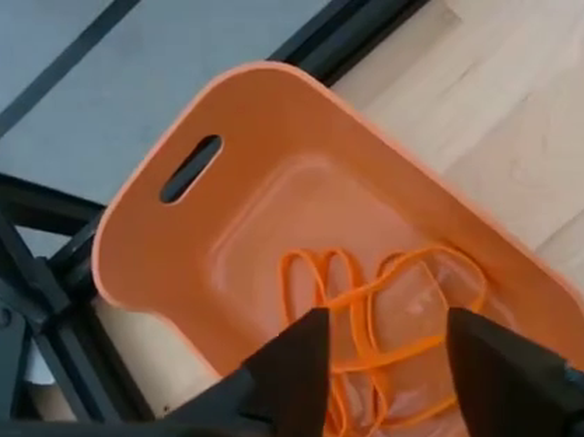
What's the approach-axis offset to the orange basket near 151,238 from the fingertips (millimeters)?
66 millimeters.

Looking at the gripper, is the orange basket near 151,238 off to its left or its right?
Left.

